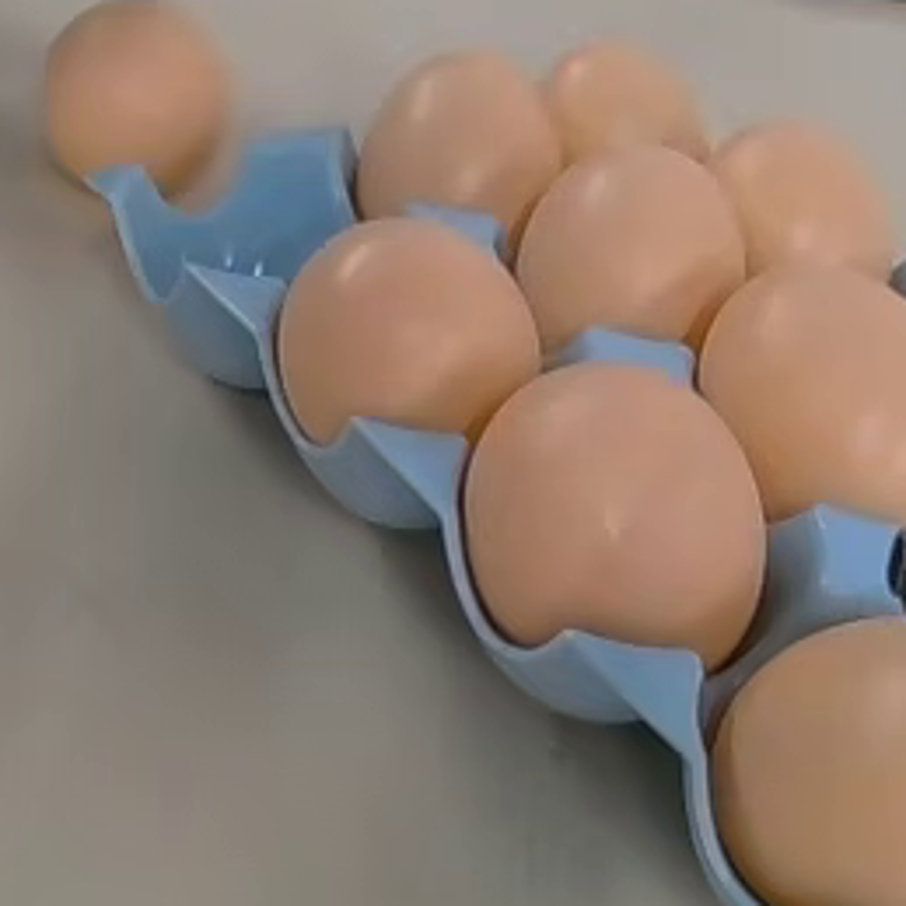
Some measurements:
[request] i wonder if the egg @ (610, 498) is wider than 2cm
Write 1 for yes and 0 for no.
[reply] 1
